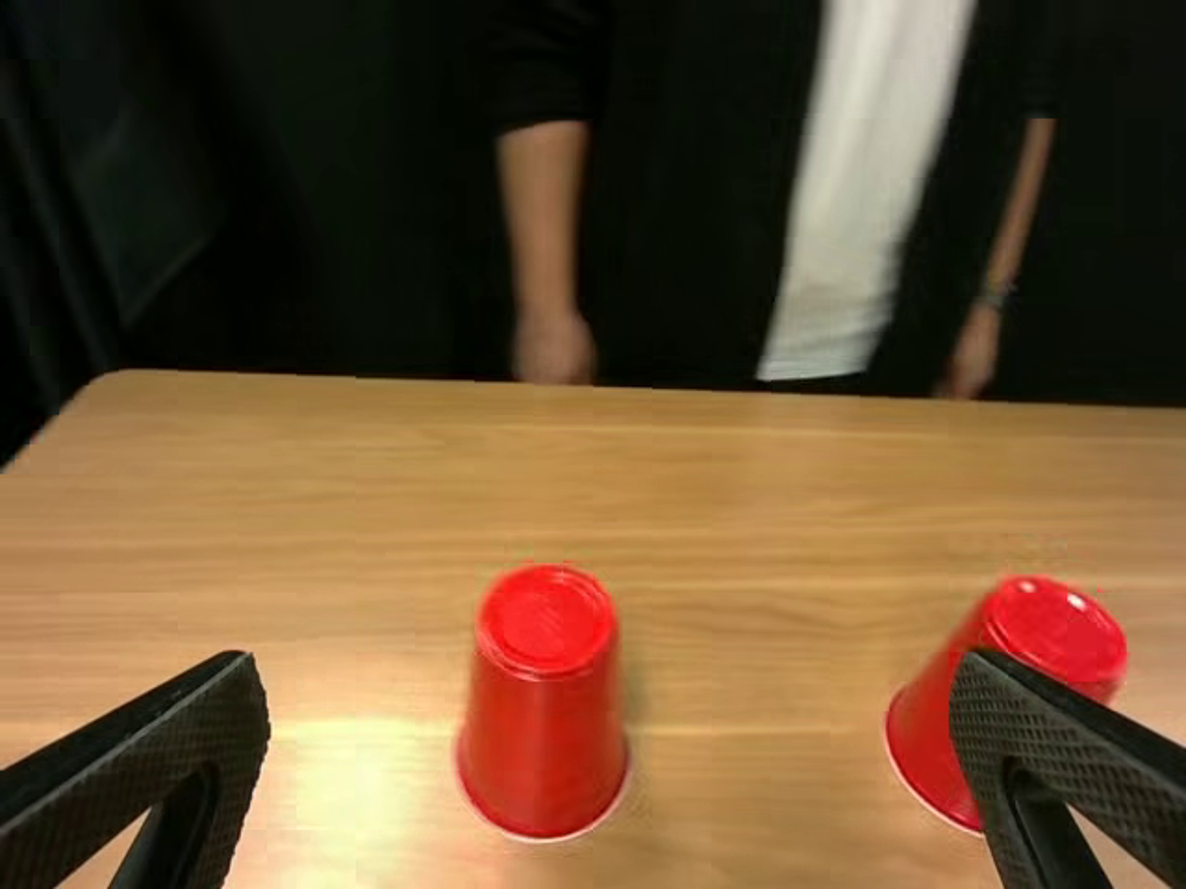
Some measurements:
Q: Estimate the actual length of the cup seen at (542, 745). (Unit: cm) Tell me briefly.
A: 13.7 cm, roughly.
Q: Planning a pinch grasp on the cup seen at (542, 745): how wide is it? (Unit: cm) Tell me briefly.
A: Probably around 6.8 cm.
